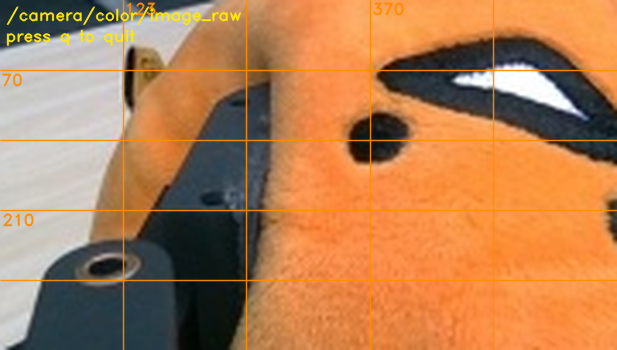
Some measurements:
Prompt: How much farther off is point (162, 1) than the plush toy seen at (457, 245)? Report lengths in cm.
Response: 215.5 cm

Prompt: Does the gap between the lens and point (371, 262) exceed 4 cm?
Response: Yep

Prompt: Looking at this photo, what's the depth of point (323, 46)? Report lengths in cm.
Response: 9.1 cm

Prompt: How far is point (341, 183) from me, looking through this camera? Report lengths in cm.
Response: 8.1 cm

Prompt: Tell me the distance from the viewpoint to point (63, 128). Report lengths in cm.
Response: 43.8 cm

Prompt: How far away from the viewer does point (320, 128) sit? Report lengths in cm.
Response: 8.5 cm

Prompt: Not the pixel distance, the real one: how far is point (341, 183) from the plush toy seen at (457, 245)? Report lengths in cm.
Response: 1.4 cm

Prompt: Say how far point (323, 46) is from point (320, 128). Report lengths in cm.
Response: 1.2 cm

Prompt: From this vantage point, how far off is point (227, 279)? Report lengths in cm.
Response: 7.8 cm

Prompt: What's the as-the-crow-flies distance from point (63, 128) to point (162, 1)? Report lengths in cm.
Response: 188.3 cm

